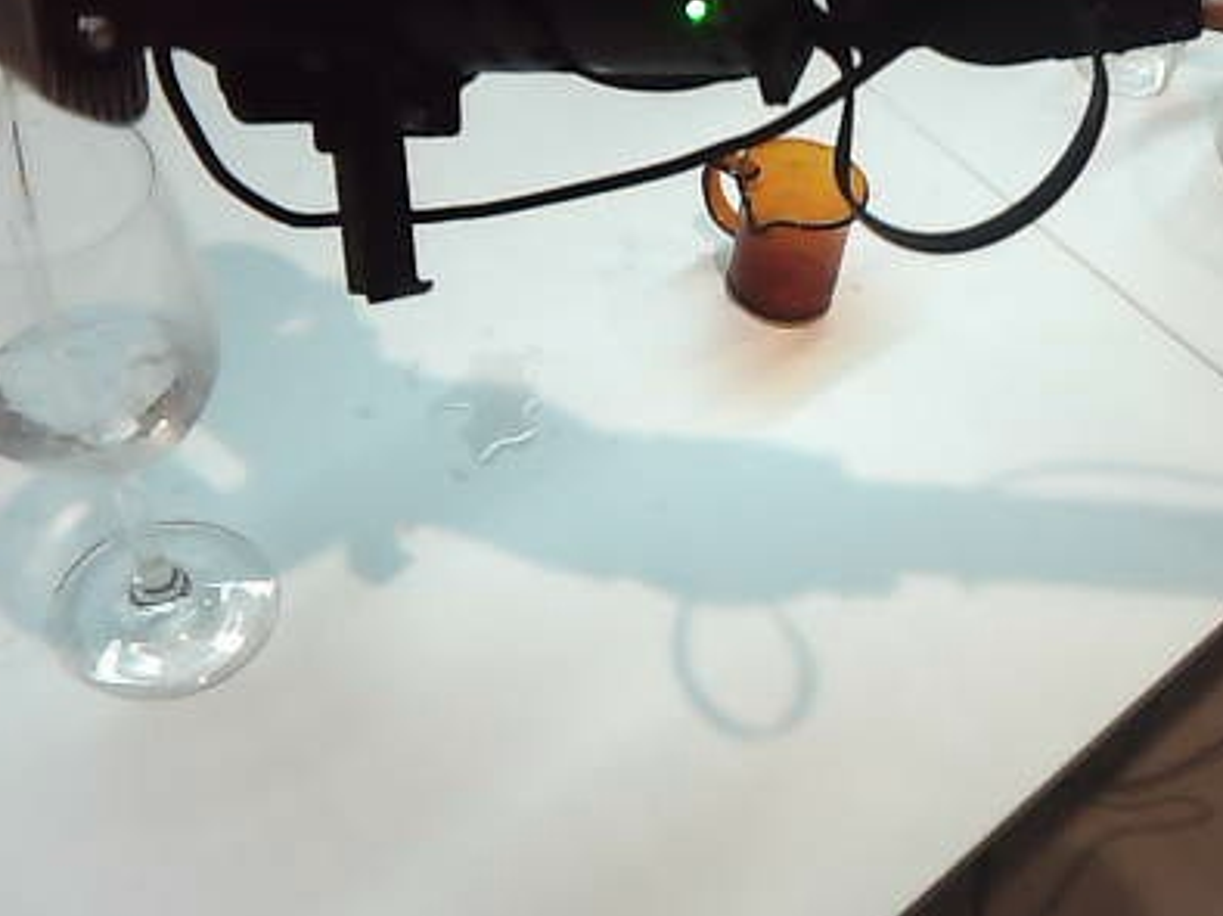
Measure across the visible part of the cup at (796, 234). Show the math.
Physical size ≈ 8.0 cm
Edge pixels: (772, 141), (818, 314)
Apparent size = √((818 − 772)² + (314 − 141)²) = 179 px
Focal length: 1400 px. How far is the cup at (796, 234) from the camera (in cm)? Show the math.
Depth = focal length × physical size / apparent size = 1400 × 8.0 / 179 = 62.6 cm
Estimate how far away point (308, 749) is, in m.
0.495
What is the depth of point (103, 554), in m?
0.523
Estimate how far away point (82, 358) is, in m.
0.373
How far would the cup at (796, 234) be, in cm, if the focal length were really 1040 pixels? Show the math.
Depth = focal length × physical size / apparent size = 1040 × 8.0 / 179 = 46.5 cm
